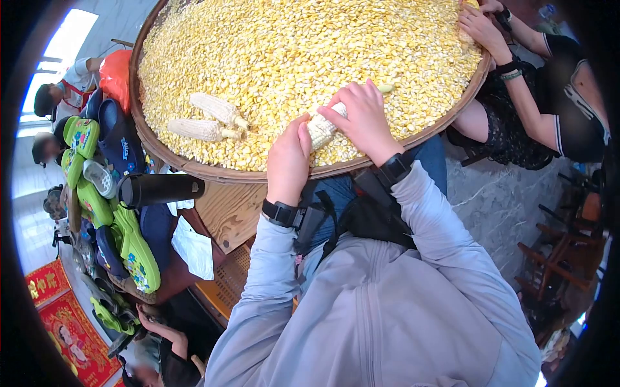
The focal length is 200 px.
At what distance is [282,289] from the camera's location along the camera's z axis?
12.28 inches

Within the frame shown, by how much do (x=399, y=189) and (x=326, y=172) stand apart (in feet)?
0.417

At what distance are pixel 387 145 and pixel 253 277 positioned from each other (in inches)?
12.55

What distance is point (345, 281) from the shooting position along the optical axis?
0.295 m

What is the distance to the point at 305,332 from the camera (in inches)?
7.43

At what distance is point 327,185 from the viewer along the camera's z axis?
44.6cm

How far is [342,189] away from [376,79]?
257 mm

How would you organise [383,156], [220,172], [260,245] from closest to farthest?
[383,156]
[260,245]
[220,172]

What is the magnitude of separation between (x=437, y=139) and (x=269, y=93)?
1.547 ft

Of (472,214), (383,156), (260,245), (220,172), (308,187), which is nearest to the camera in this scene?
(383,156)

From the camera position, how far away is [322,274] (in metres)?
0.295

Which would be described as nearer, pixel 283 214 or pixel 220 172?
pixel 283 214

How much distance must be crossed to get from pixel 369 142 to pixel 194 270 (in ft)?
2.005

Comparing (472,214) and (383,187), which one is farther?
(472,214)

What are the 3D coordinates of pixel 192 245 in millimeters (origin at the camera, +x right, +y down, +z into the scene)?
(-377, 171, 507)

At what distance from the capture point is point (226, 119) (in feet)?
1.137

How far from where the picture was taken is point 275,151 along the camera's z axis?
30.8cm

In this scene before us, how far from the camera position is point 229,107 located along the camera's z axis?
13.73 inches

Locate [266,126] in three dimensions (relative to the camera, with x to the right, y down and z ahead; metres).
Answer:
(-0.099, -0.131, 0.381)

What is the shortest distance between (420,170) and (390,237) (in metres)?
0.160

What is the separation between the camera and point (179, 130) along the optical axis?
1.212 ft

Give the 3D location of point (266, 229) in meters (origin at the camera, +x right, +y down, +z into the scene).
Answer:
(-0.079, 0.064, 0.311)

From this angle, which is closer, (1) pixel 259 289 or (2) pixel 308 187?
(1) pixel 259 289
